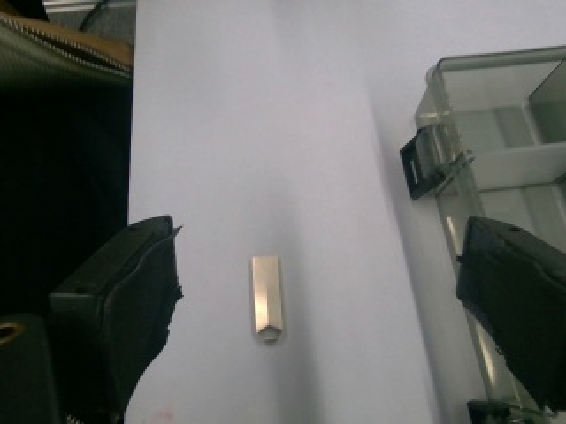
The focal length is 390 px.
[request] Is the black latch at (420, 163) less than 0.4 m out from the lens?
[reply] Yes
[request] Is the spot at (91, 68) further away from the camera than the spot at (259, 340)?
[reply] Yes
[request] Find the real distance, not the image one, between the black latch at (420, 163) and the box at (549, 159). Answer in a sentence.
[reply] Measured point to point, the black latch at (420, 163) and the box at (549, 159) are 0.054 m apart.
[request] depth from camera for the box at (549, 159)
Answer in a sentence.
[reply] The estimated depth of the box at (549, 159) from the camera is 0.166 m.
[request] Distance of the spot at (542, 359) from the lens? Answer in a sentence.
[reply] The distance from the camera to the spot at (542, 359) comes out to 0.071 m.
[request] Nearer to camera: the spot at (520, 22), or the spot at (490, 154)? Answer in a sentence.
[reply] Between the spot at (520, 22) and the spot at (490, 154), the lens is nearest to the spot at (490, 154).
